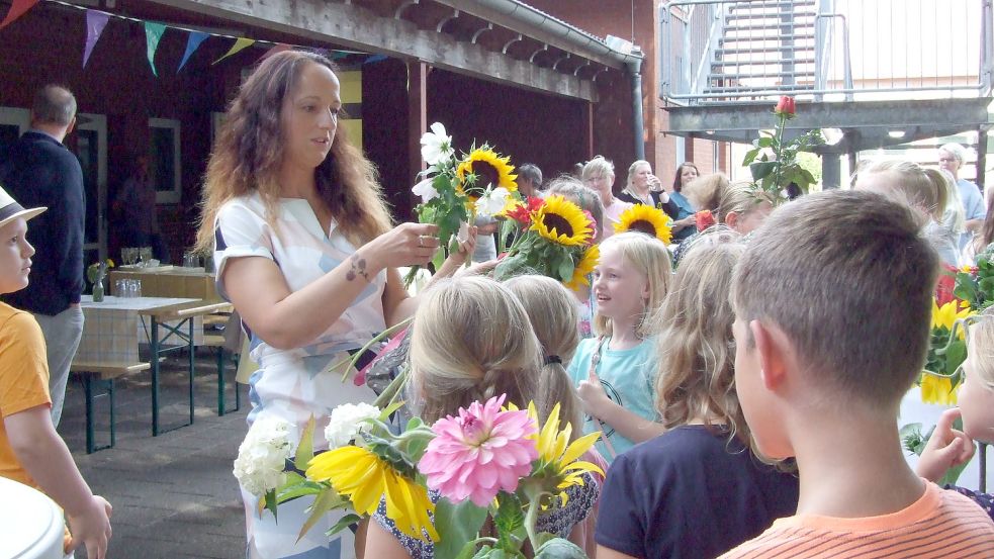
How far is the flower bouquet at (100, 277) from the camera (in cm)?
660.9
